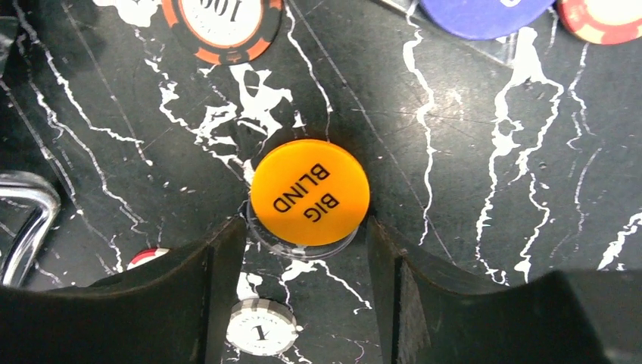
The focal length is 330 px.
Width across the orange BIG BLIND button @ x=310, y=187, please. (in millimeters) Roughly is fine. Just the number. 48
